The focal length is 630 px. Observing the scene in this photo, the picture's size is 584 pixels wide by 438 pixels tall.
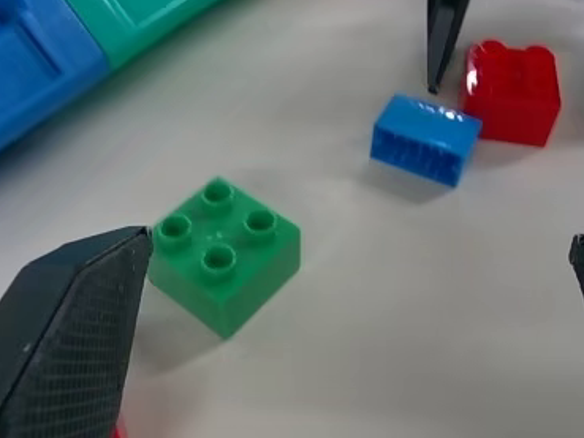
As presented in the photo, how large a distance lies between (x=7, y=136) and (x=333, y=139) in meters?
0.103

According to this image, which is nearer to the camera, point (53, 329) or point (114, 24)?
point (53, 329)

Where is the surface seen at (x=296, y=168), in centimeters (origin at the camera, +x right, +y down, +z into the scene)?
(0.2, -1.7, 20.6)

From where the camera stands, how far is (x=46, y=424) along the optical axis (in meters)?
0.066

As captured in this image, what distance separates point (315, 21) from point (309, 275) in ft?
0.420

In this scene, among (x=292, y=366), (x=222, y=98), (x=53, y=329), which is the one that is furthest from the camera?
(x=222, y=98)

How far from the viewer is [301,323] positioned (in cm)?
16.9

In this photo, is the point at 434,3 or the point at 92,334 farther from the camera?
the point at 434,3

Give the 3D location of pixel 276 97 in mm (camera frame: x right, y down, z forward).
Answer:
(-6, -45, 230)

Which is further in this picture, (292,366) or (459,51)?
(459,51)

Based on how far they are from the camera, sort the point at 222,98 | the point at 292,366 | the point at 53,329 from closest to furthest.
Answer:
the point at 53,329, the point at 292,366, the point at 222,98

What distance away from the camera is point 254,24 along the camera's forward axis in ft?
0.857

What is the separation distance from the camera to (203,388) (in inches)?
6.21

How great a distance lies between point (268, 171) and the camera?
20.6cm

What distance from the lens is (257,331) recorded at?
16.9 cm

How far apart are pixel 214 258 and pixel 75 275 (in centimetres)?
9.1

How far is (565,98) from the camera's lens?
228 mm

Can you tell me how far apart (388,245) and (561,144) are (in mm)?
78

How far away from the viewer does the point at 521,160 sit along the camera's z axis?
0.209 meters

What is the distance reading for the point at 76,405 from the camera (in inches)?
2.85

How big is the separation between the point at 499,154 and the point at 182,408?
133 mm

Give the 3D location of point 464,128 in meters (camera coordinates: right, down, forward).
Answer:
(0.057, -0.030, 0.204)
